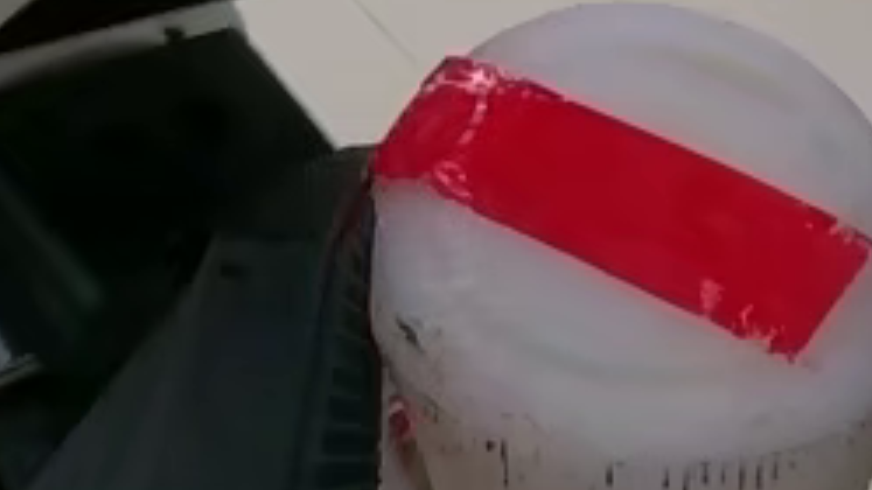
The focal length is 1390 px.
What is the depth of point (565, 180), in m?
0.085
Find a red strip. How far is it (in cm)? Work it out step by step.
Position in the image: (667, 218)
Edges: (411, 107), (840, 299)
Size in the image = √((840 − 411)² + (299 − 107)²) = 470 px
Actual size ≈ 2.9 cm
Depth = focal length × actual size ÷ size in the image = 1390 × 2.9 ÷ 470 = 8.6 cm
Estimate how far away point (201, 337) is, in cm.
7.2
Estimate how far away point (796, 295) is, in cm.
7.9
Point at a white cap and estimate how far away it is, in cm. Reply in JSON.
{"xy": [635, 463], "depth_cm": 7.6}
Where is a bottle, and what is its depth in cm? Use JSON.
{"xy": [653, 285], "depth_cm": 8.0}
